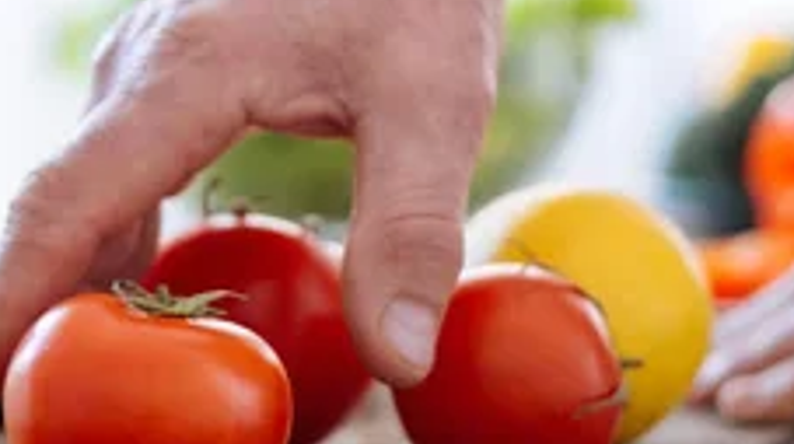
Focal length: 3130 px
distance camera to the red tomato seen at (145, 417): 744 millimeters
the spot at pixel (222, 50) camera depth: 810 millimeters
lens-to-spot at pixel (351, 1) distance: 821 millimeters
the red tomato seen at (145, 417) / the spot at pixel (529, 382) distance: 112 millimeters
the spot at pixel (641, 277) to the spot at pixel (222, 50) straight line: 154 millimeters
the spot at pixel (529, 382) depth from viewpoint: 808 millimeters
